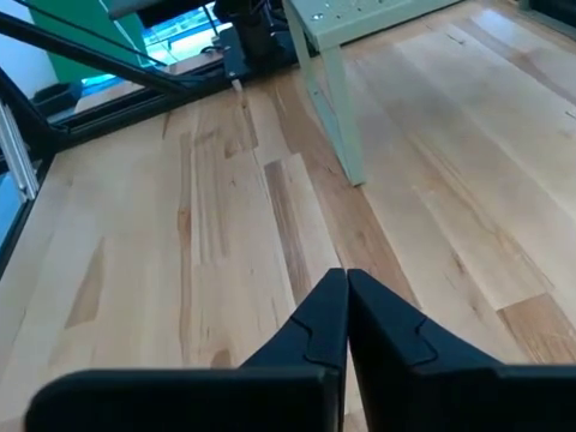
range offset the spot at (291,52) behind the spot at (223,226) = 18cm.
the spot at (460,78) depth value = 44cm.
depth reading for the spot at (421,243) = 31cm.
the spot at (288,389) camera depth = 3cm.
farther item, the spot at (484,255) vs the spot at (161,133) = The spot at (161,133).
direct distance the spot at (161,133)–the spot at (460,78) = 41cm.
